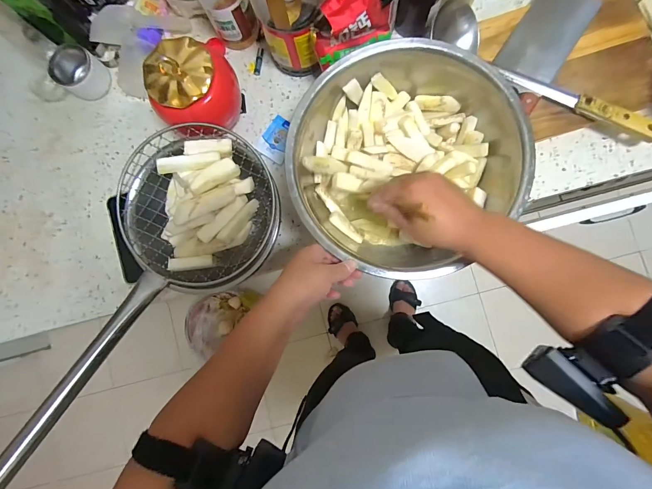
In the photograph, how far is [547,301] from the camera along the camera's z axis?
0.913 feet

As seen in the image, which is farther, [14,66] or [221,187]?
[14,66]

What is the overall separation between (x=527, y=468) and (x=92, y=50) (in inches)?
30.27

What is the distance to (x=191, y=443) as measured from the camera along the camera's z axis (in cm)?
26.0

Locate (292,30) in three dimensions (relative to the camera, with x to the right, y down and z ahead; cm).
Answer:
(-4.3, -27.7, 42.0)

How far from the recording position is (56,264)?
0.545 metres

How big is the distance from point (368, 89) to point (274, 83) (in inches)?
6.98

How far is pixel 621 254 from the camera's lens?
133.2 centimetres

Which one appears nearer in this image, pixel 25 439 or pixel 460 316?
pixel 25 439

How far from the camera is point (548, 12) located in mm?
522

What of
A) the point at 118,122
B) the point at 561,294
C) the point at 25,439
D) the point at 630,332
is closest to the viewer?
the point at 630,332

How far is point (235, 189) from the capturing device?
16.47 inches

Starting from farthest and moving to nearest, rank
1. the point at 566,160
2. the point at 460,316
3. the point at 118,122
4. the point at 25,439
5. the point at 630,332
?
the point at 460,316, the point at 118,122, the point at 566,160, the point at 25,439, the point at 630,332

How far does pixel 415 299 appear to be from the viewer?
121.9 cm

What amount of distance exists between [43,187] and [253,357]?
53.1cm

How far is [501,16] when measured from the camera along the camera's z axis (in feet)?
1.667

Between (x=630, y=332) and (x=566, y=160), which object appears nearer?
(x=630, y=332)

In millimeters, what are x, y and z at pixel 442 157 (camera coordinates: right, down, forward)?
(161, -121, 451)

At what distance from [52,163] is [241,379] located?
0.544 meters

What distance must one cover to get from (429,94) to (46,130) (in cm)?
64.5

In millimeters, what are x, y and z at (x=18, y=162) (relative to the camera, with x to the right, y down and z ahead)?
(-537, -142, 567)

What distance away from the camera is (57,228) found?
549 millimetres

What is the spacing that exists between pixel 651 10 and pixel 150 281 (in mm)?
823
